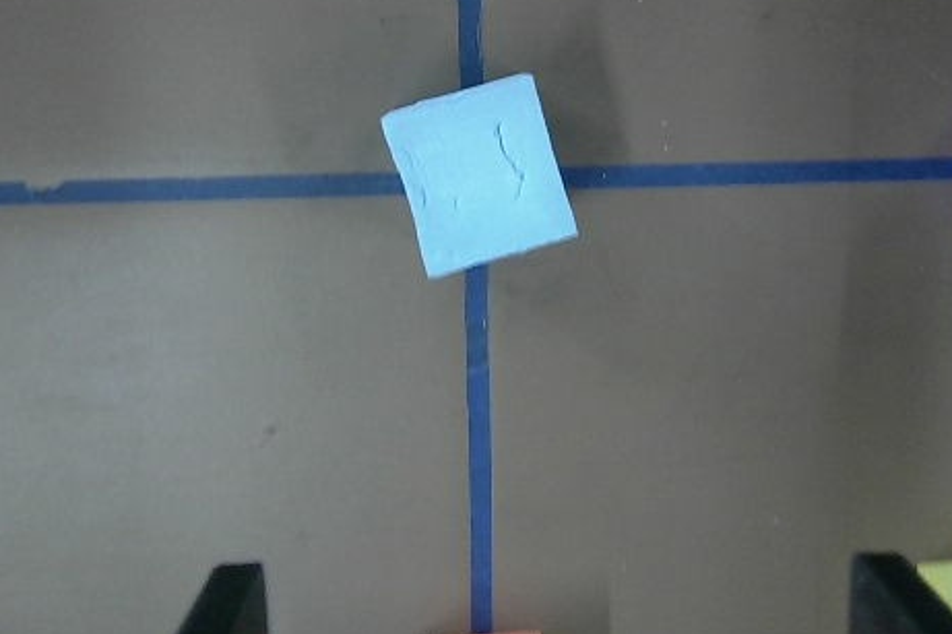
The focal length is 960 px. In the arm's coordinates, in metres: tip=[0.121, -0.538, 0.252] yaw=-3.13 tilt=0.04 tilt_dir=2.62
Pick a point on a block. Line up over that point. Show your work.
Block: at (473, 155)
Spot straight below the gripper: (487, 287)
Offset right in the picture ≈ -0.006 m
Offset up in the picture ≈ 0.061 m
Picture right, in the arm's axes = (cos(yaw), sin(yaw)) = (cos(-3.13), sin(-3.13)) = (-1.000, -0.012)
Picture up, in the arm's axes = (-sin(yaw), cos(yaw)) = (0.012, -1.000)
Move = offset right × picture right + offset up × picture up = -0.006 × (-1.000, -0.012) + 0.061 × (0.012, -1.000) = (0.007, -0.061) m
Target = tip + move = (0.121, -0.538) + (0.007, -0.061) = (0.128, -0.599) m
Length of the move = √(0.007² + (-0.061)²) = 0.061 m
Lined up already (within 0.02 m)? 0.061 ≥ 0.02, so no
